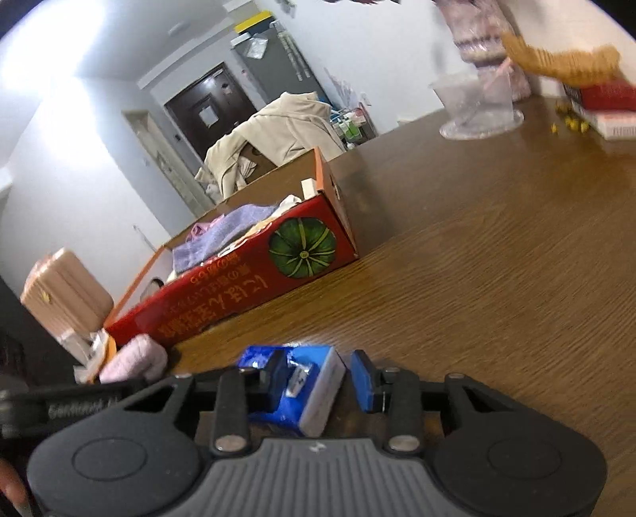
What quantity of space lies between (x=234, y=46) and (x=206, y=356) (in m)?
3.08

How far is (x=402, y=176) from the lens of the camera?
349mm

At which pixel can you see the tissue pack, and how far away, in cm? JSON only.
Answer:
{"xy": [306, 381], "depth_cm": 14.6}

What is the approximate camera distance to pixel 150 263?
439 millimetres

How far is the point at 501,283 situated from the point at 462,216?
0.296 feet

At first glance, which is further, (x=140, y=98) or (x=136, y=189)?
(x=140, y=98)

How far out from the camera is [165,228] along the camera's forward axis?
2601mm

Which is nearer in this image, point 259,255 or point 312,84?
point 259,255

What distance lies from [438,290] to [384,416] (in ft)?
0.30

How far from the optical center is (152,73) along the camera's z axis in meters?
2.99

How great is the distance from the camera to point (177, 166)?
3518 mm

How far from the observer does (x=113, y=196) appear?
7.397 ft

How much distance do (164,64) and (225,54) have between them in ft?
3.08

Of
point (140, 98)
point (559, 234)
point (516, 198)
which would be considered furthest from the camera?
point (140, 98)

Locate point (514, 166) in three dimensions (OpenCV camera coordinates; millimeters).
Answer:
(204, -126, 243)

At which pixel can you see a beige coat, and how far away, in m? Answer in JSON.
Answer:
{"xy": [278, 131], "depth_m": 0.986}

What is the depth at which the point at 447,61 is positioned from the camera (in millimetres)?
607

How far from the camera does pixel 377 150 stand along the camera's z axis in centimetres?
48.5

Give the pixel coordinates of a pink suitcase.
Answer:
[63, 294]

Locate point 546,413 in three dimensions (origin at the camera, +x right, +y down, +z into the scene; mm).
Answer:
(104, 58, 97)
